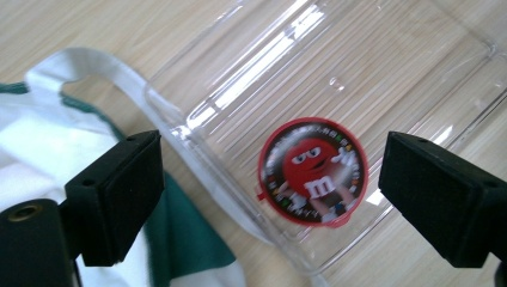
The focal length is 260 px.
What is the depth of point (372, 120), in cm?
23.3
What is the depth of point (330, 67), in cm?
24.2
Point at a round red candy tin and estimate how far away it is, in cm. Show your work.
Location: (312, 160)
Edges: (261, 154), (365, 189)
Span in the image = sqrt((365 - 261)^2 + (189 - 154)^2) = 110 px
Actual span: about 6.3 cm
Distance from the camera = focal length * actual span / span in the image = 260 * 6.3 / 110 = 14.9 cm
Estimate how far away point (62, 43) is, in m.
0.267
